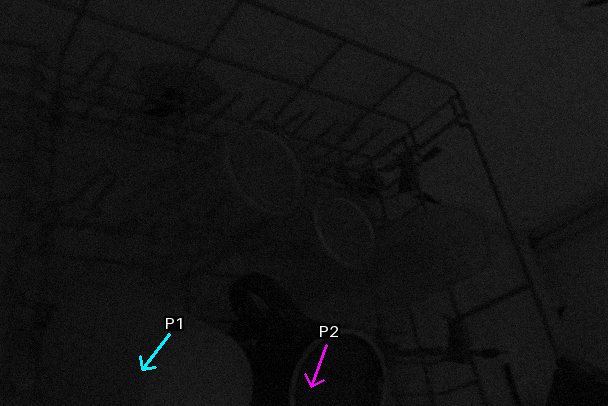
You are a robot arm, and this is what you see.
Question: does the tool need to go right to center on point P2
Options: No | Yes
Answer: Yes

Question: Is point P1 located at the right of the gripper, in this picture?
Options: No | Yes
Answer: No

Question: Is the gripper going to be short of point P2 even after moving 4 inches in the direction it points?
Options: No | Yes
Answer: Yes

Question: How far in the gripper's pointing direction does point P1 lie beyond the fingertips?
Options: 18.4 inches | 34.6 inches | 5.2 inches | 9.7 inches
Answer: 5.2 inches

